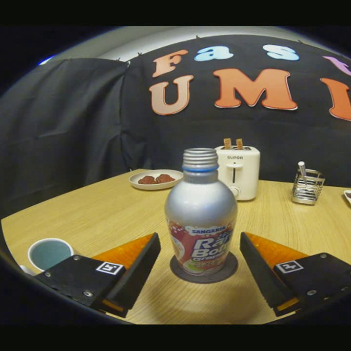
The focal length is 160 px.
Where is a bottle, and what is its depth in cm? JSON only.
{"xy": [201, 215], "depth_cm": 12.6}
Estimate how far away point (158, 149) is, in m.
0.949
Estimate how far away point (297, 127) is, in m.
0.555
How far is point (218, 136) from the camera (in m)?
0.742
